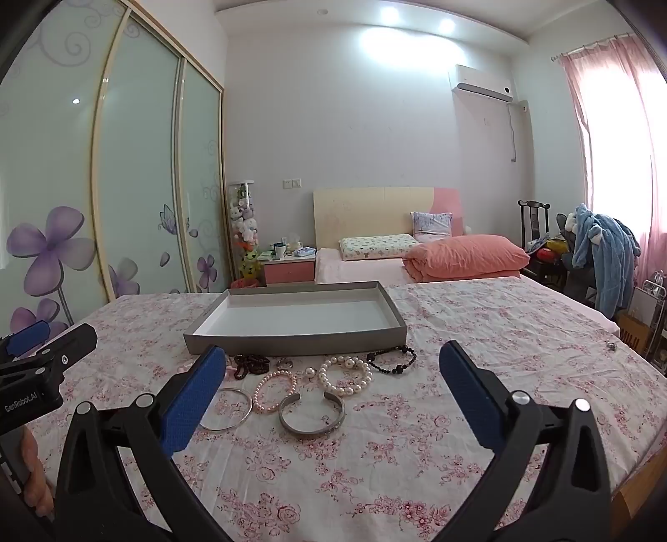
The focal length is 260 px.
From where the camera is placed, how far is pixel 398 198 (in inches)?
92.85

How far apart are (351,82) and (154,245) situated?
232.6 cm

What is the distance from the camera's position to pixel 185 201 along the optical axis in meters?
1.600

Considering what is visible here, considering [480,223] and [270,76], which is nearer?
[270,76]

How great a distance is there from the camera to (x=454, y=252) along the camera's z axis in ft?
4.258

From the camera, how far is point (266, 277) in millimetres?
2210

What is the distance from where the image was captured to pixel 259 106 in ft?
7.016

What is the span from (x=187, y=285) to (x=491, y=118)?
3.516 m

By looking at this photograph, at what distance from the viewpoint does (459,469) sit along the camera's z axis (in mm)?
146

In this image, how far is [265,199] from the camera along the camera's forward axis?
2.387 metres

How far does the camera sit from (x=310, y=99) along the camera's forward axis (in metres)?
2.146

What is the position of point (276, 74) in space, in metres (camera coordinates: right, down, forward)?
(-0.585, -2.036, 2.046)

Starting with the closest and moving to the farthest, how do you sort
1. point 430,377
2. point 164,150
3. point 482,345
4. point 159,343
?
point 430,377
point 482,345
point 159,343
point 164,150

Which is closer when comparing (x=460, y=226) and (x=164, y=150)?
(x=164, y=150)

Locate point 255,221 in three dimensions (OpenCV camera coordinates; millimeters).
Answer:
(-721, -458, 2285)

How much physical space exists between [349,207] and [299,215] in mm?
489

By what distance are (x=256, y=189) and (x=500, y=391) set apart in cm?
257.1
